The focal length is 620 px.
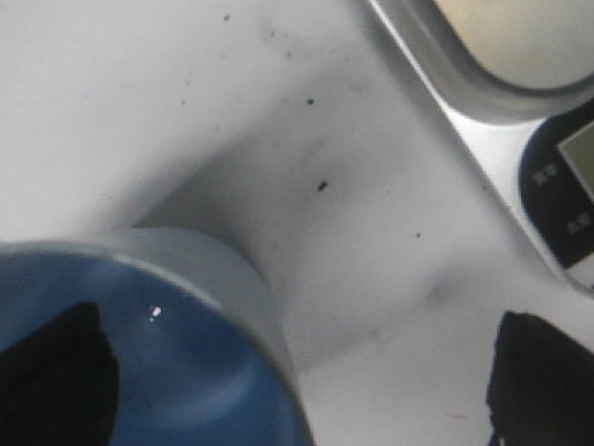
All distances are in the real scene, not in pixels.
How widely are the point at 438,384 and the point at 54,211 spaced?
0.375ft

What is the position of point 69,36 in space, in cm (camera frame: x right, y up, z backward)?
(-5.9, 4.9, -16.4)

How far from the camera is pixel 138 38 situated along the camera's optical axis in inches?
6.47

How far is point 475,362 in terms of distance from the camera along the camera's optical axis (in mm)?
173

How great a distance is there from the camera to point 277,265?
0.560 feet

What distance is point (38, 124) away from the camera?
167mm

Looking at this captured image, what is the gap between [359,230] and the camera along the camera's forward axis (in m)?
0.170

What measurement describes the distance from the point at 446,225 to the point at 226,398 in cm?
7.6

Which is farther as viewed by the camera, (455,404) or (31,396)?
(455,404)

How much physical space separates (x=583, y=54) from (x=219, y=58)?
88 millimetres

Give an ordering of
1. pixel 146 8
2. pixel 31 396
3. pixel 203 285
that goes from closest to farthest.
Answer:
pixel 31 396, pixel 203 285, pixel 146 8

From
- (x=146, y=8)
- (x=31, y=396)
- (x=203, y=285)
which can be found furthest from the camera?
(x=146, y=8)

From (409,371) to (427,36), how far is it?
0.299ft

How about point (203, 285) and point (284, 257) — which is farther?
point (284, 257)

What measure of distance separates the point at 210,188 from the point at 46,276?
0.046 metres

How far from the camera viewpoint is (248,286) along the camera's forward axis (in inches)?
5.73

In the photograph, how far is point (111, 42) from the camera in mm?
164

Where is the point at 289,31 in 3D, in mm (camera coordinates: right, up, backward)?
(-2, 50, -164)

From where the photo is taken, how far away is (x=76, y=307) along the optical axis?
4.14 inches

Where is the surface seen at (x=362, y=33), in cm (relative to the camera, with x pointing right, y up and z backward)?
(1.7, 5.0, -16.4)

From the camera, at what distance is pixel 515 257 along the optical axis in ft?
0.557

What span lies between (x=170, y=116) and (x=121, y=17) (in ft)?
0.092
